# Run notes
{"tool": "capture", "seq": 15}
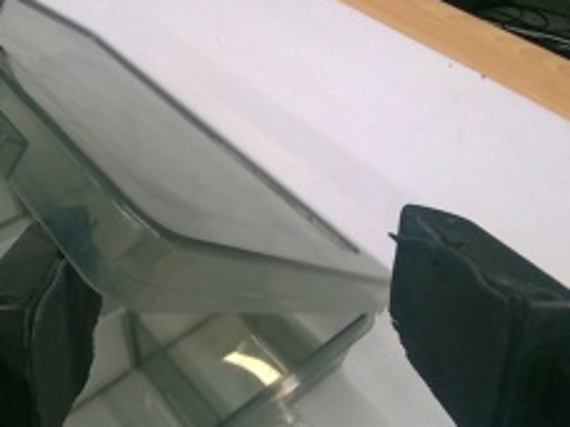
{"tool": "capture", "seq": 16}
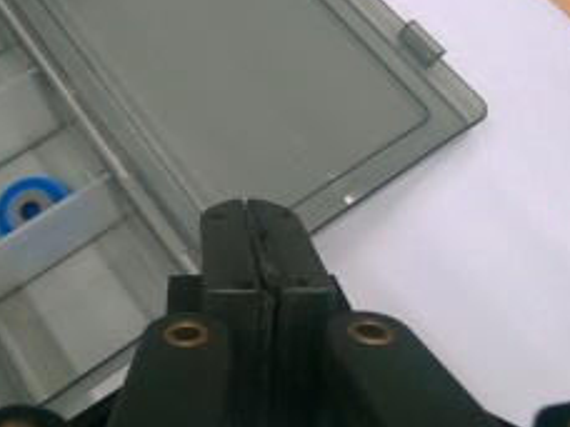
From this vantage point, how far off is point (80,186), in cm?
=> 20.3 cm.
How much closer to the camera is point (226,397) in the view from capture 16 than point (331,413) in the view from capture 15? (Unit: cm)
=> 13.9 cm.
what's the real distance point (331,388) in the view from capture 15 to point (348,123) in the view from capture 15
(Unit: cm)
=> 15.7 cm.
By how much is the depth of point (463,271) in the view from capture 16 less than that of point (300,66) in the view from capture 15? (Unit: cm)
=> 12.6 cm.
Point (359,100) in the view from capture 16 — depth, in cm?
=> 23.5 cm.
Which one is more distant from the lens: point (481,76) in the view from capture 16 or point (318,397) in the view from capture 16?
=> Point (481,76) in the view from capture 16.
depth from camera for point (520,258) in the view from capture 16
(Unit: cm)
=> 22.3 cm.
